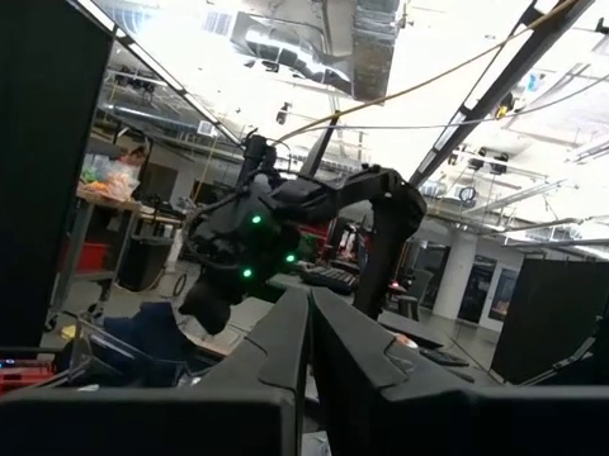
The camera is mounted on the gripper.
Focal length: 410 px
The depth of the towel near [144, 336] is 0.48 m.
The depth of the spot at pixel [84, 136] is 1.66 m.
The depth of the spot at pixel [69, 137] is 1.60 m.
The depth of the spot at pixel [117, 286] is 3.85 m.
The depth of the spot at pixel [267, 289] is 1.14 m.
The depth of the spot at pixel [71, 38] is 1.53 m.
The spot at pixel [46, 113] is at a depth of 1.50 m.
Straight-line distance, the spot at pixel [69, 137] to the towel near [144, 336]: 1.45 m.
